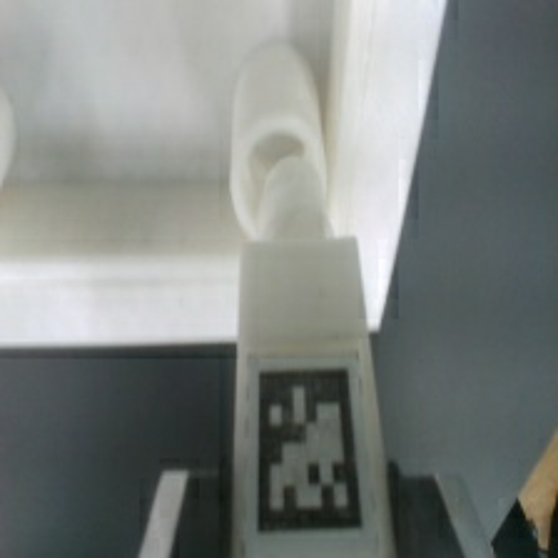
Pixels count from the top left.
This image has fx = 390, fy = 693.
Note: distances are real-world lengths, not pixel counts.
The Euclidean distance from the spot at pixel 516,364 to the spot at pixel 444,272 measures 77 millimetres.
Comparing the spot at pixel 444,272 and the spot at pixel 516,364, the more distant object is the spot at pixel 516,364.
In this image, the depth of the spot at pixel 280,108 is roughly 127 millimetres.
Of the spot at pixel 85,419 and the spot at pixel 173,185, the lower depth value goes to the spot at pixel 173,185.
Of the spot at pixel 506,232 and the spot at pixel 125,237, the one nearer the lens is the spot at pixel 125,237.
